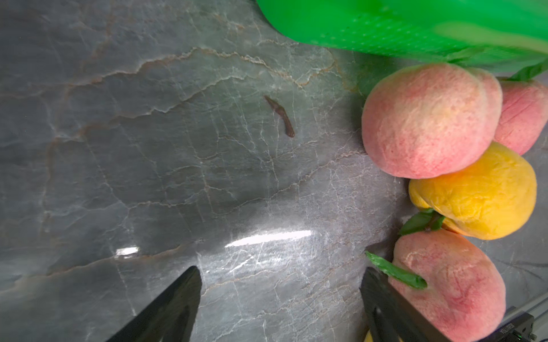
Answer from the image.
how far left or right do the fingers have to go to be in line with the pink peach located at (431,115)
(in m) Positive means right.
0.084
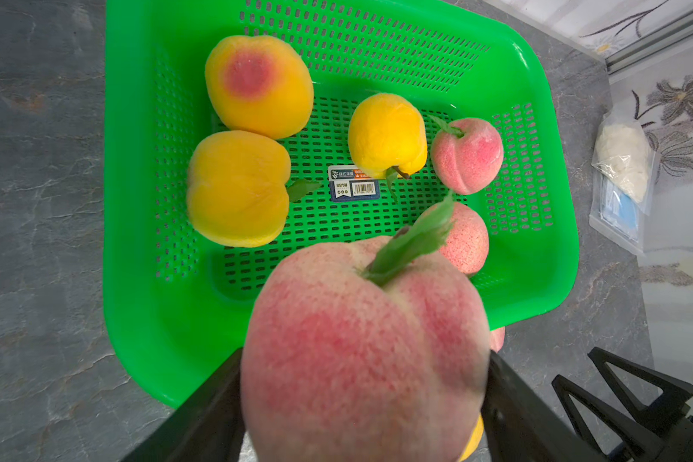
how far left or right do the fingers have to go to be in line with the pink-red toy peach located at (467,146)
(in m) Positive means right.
0.109
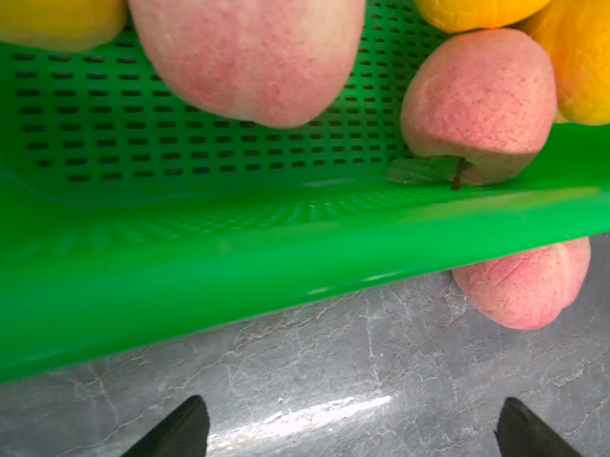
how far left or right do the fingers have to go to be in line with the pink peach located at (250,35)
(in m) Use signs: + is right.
-0.029
